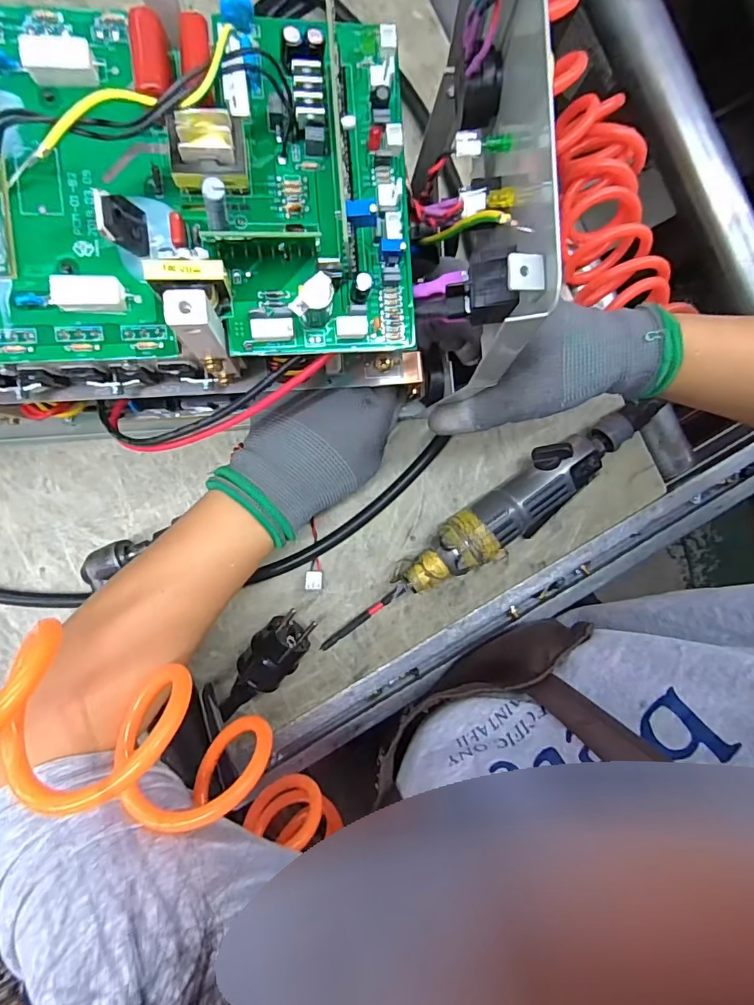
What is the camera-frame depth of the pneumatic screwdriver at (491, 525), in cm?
38.2
